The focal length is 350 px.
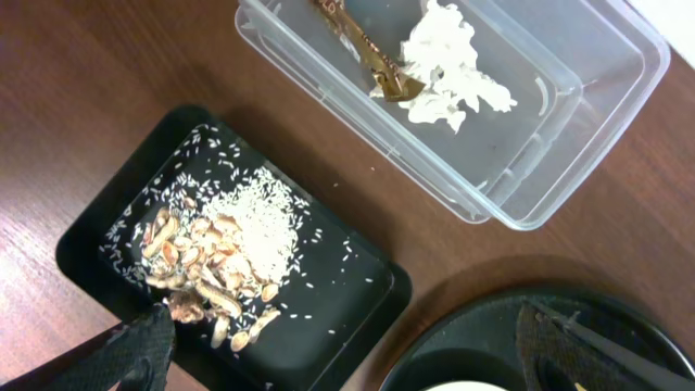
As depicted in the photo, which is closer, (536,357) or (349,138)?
(536,357)

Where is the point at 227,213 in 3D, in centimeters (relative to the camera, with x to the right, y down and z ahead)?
(-11.8, 1.6, 34.4)

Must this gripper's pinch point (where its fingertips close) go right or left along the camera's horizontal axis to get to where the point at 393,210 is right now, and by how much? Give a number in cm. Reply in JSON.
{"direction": "right", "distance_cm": 4.7}

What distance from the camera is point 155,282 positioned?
0.336 metres

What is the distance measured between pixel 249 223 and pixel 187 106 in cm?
12.0

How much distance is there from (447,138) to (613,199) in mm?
192

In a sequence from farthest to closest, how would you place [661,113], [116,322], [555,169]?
[661,113], [116,322], [555,169]

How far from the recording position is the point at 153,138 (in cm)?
31.2

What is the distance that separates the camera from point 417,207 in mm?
358

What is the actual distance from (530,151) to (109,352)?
0.380 metres

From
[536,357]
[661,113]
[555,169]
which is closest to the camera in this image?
[536,357]

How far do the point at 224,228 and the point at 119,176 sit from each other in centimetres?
10.0

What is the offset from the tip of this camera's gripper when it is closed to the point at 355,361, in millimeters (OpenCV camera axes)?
(8, 118, 228)

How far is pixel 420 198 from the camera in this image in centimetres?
35.9

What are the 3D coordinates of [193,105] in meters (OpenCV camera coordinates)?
(-0.139, -0.082, 0.316)

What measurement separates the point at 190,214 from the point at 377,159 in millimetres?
191

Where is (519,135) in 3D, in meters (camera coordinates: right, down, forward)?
(0.176, -0.063, 0.361)

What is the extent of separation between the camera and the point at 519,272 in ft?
1.190

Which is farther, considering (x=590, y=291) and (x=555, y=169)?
(x=590, y=291)

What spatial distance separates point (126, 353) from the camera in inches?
2.93

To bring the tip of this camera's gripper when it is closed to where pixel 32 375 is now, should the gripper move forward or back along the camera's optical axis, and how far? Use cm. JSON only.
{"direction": "back", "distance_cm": 3.5}

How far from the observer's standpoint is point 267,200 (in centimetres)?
34.7

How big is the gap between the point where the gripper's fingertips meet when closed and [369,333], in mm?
261

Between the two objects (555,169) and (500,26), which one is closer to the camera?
(555,169)

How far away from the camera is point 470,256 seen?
14.18 inches

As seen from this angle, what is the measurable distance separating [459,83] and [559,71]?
0.114 meters

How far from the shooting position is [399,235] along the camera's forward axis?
1.169 feet
